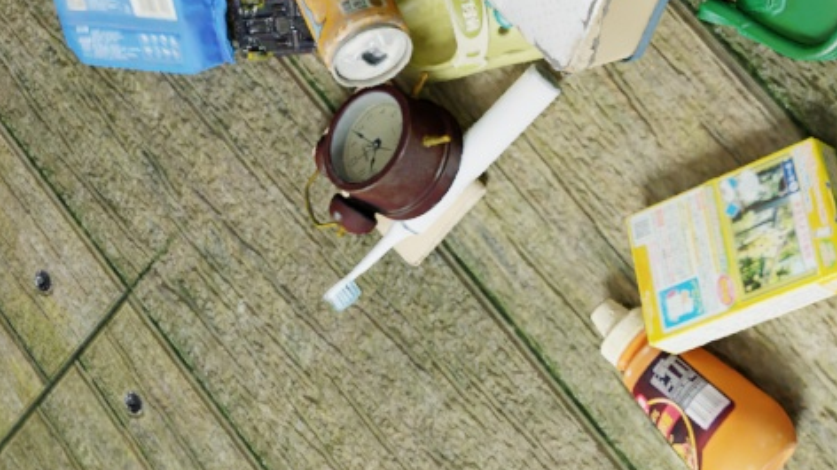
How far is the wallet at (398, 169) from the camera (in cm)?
112.3
